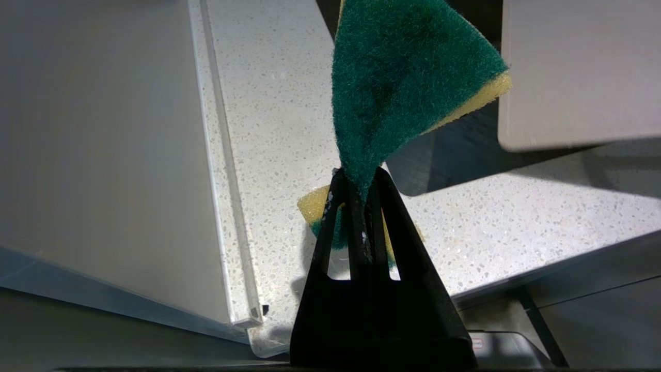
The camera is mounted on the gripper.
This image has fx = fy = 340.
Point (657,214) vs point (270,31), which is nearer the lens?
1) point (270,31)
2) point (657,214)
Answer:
2
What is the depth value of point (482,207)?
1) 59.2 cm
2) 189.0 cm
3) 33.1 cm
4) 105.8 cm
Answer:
3
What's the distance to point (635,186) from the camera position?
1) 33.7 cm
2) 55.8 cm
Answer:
1
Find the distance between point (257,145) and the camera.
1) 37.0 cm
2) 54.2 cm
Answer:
1
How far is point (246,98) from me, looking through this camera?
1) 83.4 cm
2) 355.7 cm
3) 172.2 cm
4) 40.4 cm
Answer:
4
